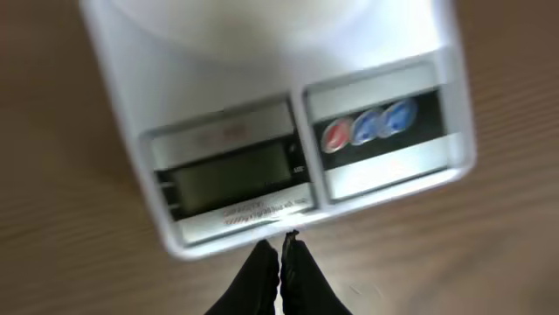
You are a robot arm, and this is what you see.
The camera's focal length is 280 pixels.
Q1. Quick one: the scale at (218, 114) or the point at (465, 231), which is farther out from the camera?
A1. point at (465, 231)

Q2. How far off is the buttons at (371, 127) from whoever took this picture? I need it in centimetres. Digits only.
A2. 13

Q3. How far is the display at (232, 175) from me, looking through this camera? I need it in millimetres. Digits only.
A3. 129

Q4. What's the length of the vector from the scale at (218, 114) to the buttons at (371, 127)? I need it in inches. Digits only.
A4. 3

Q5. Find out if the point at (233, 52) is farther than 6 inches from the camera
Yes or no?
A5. No.

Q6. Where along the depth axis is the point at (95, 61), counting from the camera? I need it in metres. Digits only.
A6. 0.14

